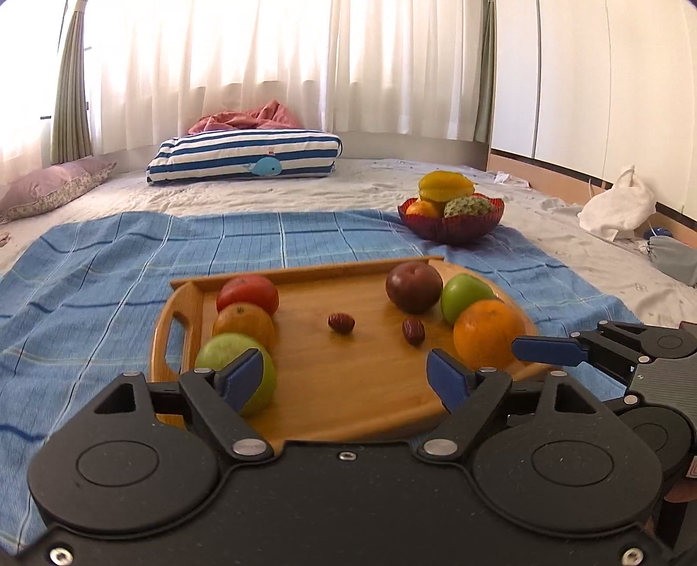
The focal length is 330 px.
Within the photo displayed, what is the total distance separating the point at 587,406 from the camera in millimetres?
67

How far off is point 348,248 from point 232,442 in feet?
1.549

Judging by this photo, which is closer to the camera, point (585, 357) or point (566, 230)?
point (585, 357)

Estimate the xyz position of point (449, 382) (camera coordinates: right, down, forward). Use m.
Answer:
(0.038, 0.041, 0.114)

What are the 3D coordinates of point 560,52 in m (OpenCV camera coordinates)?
(0.892, -0.934, 0.895)

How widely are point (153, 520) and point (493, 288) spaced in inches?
15.13

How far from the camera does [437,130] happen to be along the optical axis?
1657mm

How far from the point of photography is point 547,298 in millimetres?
405

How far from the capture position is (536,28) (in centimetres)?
96.5

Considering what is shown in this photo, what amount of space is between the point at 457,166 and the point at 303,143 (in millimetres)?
967

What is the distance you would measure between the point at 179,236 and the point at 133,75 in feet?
4.511

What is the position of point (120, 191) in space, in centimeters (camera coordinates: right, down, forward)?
(-85.3, -31.1, 97.6)

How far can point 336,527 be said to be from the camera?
40 mm

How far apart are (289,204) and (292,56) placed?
1102 millimetres

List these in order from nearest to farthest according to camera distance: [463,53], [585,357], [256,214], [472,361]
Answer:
[585,357], [472,361], [256,214], [463,53]

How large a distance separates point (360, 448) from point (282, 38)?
1.770m

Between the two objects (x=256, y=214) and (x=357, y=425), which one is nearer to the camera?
(x=357, y=425)

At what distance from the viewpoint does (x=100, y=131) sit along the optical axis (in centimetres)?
121.6

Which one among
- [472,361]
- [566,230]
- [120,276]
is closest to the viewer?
[472,361]

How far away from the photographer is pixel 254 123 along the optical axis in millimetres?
1266

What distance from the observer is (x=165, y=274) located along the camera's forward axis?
0.414m

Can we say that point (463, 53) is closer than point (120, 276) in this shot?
No

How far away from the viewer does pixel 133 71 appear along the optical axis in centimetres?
113.7
